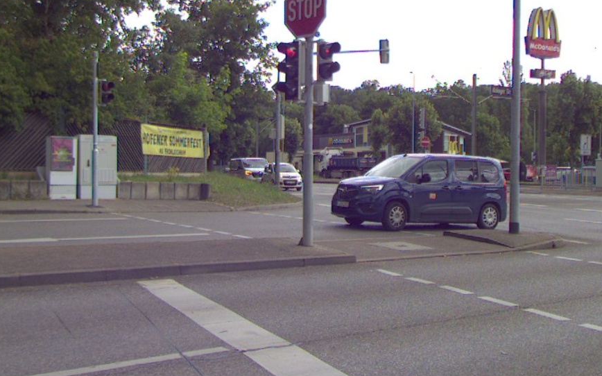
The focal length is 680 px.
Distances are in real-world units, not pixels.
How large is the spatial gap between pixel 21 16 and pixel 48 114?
13.3 feet

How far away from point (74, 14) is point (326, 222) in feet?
47.0

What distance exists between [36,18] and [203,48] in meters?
18.6

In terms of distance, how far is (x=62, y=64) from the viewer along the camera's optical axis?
20526 millimetres

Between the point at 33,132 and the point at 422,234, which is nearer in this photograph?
the point at 422,234

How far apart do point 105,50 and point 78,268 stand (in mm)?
16577

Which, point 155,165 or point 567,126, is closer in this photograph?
point 155,165

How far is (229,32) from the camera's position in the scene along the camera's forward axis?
129 ft

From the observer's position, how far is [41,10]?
2145 cm

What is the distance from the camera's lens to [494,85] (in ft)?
45.9

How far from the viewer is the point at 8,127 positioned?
19.3 metres

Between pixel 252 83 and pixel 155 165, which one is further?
pixel 252 83

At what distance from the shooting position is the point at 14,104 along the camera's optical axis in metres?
18.3

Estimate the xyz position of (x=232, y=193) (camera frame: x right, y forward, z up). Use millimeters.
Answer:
(-2200, 21742, -159)

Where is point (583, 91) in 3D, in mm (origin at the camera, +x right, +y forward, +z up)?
(23563, 57842, 7779)

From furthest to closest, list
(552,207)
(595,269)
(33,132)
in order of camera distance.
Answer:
(552,207) → (33,132) → (595,269)

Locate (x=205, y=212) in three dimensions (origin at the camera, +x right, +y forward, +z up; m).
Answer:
(-2.43, 17.24, -0.60)

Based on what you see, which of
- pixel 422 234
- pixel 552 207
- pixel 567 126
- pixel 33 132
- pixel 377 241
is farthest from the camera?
pixel 567 126

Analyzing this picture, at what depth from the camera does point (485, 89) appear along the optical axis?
46.4ft

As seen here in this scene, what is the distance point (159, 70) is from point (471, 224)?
630 inches

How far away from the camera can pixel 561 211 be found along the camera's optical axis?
2058cm

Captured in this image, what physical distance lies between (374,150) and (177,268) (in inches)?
2711

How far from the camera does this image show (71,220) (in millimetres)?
14358
